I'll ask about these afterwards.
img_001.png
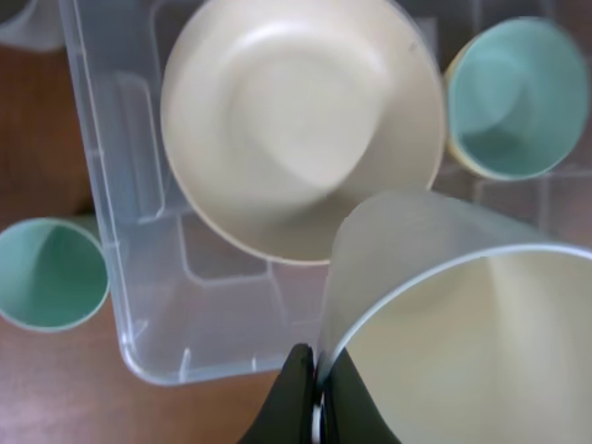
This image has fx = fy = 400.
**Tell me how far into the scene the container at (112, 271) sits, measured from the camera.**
0.23 m

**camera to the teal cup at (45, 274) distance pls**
0.32 m

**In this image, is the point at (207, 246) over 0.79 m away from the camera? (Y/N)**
N

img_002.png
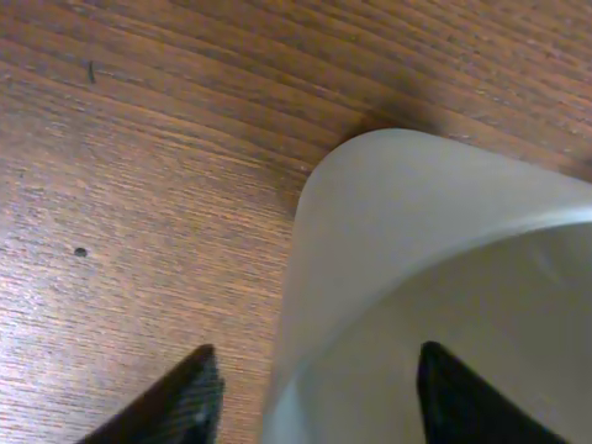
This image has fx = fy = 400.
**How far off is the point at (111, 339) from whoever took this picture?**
0.15 m

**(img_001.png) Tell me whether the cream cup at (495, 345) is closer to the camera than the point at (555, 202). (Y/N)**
Y

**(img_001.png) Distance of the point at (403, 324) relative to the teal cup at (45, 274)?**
0.28 m

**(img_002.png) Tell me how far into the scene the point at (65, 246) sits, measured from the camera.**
0.14 m

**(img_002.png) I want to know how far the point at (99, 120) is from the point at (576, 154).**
0.16 m

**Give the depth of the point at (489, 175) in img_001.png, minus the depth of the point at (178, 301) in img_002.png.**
0.17 m

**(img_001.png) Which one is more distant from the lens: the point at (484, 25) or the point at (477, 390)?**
the point at (484, 25)

